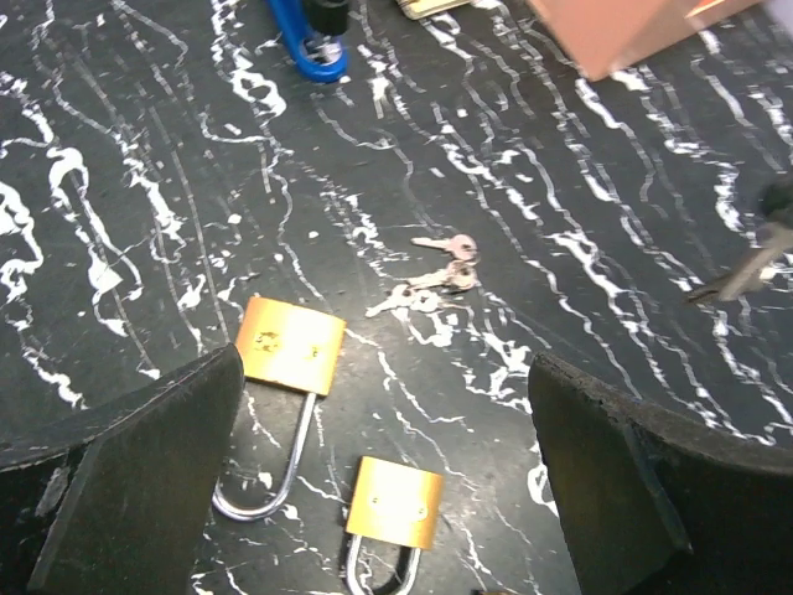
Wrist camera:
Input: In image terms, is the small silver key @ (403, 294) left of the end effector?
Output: No.
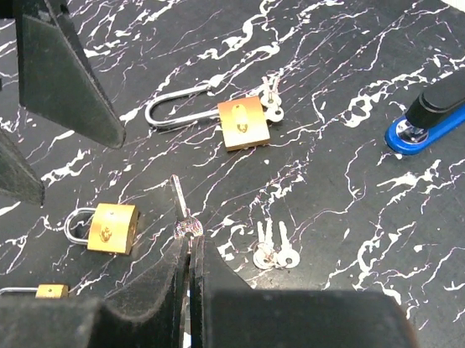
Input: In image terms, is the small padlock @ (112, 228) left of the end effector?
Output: Yes.
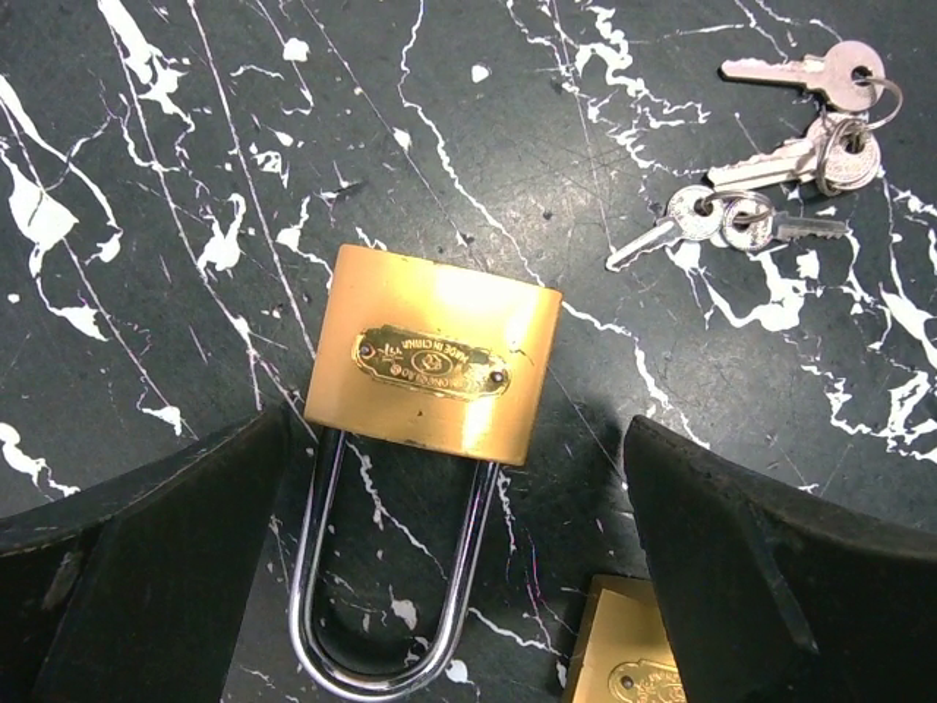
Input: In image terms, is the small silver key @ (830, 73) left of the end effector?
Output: No.
